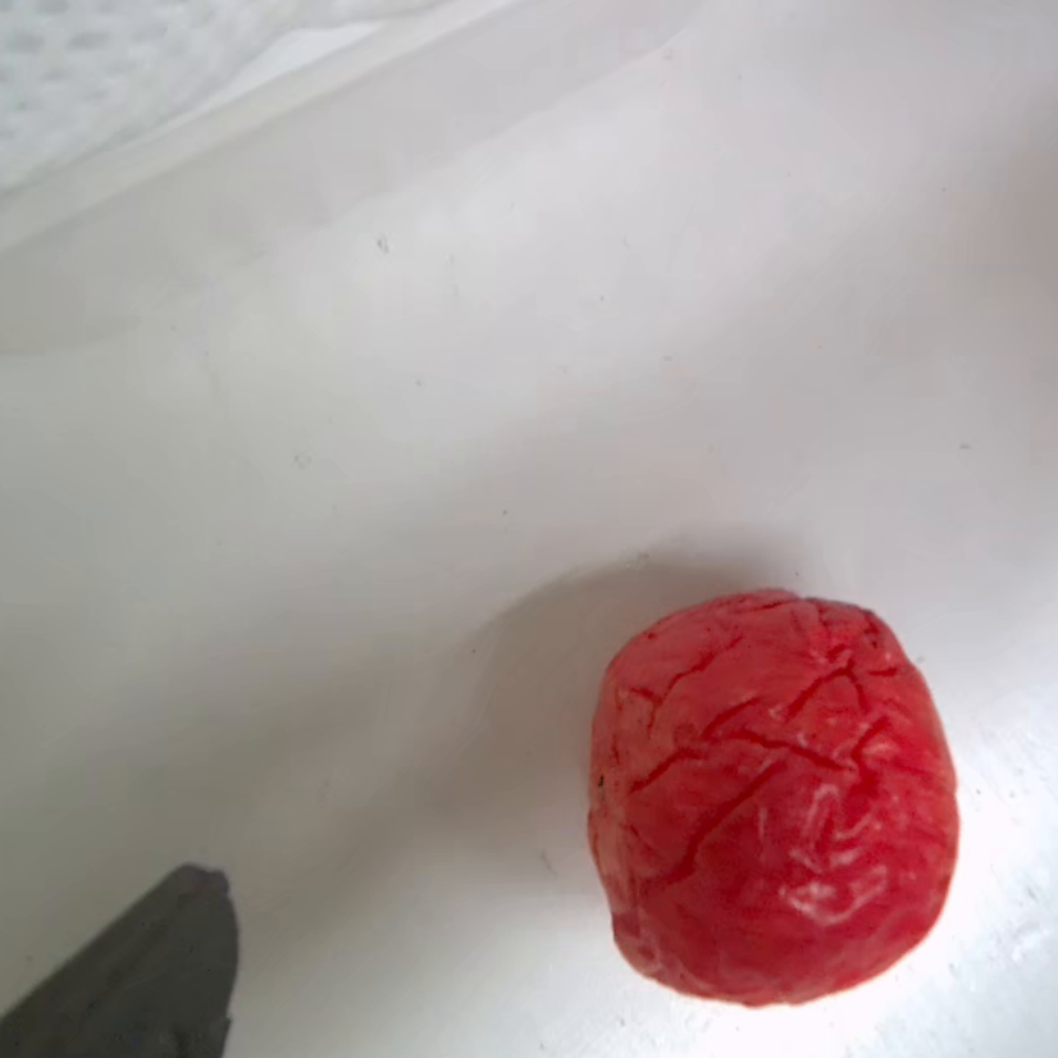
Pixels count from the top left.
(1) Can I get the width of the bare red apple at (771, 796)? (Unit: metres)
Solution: approx. 0.067 metres
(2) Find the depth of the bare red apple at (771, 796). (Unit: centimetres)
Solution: approx. 14.2 centimetres
